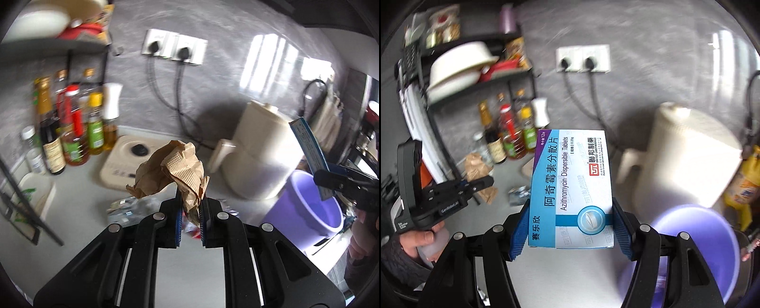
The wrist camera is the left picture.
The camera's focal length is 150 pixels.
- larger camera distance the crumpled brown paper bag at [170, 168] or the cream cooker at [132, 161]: cream cooker
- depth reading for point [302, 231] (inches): 7
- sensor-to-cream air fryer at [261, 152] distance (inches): 13
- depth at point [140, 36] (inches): 12
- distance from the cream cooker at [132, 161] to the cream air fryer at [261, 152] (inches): 13
